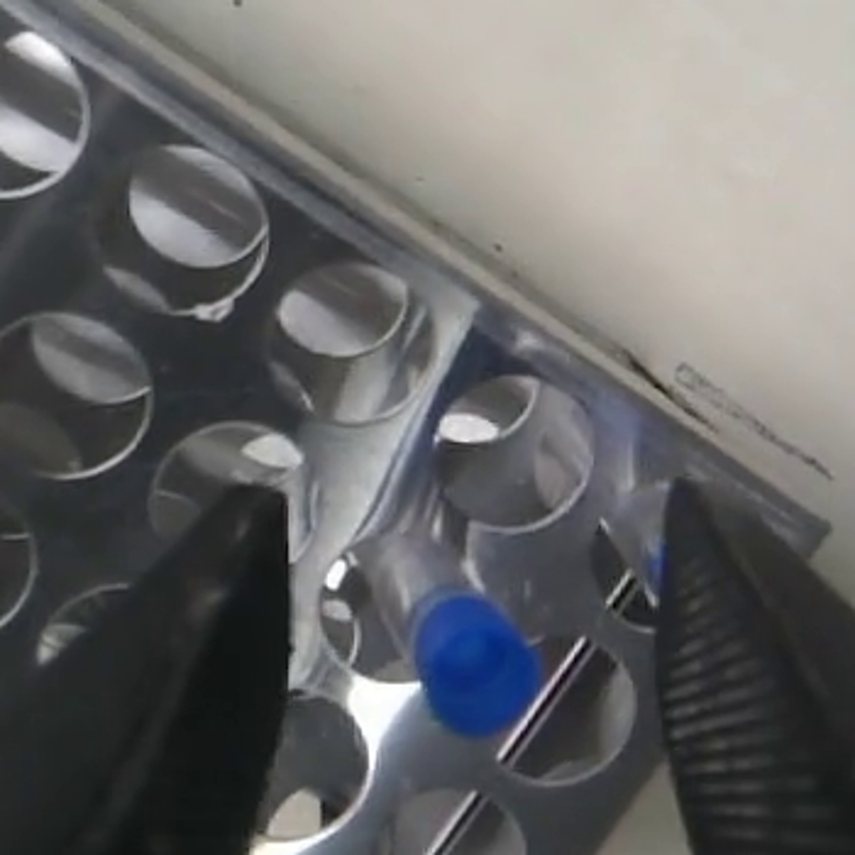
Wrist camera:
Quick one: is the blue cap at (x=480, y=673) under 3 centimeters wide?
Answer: Yes.
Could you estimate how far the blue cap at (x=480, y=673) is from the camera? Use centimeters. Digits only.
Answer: 12.9
